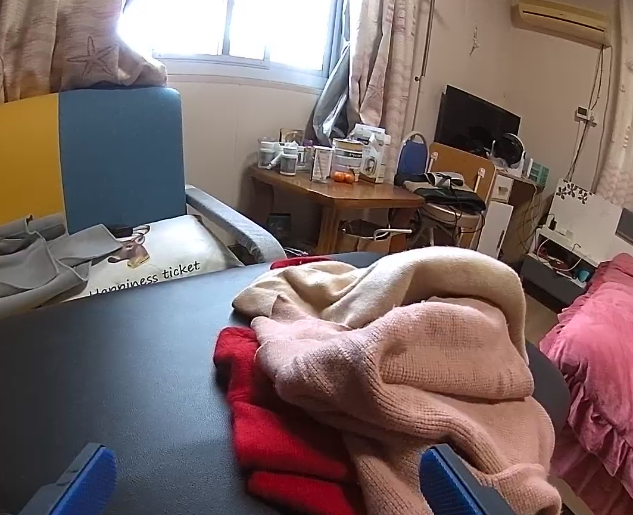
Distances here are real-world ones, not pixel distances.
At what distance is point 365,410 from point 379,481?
0.183ft

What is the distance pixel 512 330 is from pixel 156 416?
418 mm

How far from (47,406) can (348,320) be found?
0.364 meters

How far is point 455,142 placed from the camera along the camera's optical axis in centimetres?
223.5

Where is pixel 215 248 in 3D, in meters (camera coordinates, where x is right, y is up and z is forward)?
(-0.263, 0.029, 0.941)

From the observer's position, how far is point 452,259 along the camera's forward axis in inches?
16.11

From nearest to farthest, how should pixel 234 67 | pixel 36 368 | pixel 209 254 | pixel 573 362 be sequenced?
pixel 36 368 → pixel 573 362 → pixel 209 254 → pixel 234 67

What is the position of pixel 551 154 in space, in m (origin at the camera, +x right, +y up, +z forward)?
(1.783, 0.879, 2.303)

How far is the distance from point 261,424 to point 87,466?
24.0cm

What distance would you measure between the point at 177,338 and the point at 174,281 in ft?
0.536

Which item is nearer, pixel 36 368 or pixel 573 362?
pixel 36 368

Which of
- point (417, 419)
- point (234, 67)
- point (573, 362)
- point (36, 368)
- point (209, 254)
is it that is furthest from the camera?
point (234, 67)

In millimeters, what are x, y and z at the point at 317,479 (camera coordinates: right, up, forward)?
(5, -178, 258)

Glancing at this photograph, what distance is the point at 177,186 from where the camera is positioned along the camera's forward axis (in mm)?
1079

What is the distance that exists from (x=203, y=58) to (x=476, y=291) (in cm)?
136.4

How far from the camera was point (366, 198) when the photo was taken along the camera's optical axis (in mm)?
1281

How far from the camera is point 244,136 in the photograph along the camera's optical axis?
147.2 cm

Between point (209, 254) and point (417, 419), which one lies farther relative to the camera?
point (209, 254)

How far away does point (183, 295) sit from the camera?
546mm

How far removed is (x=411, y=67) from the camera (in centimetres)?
156.7

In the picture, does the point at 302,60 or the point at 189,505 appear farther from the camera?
the point at 302,60

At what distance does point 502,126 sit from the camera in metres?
2.249

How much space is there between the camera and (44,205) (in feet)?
2.653
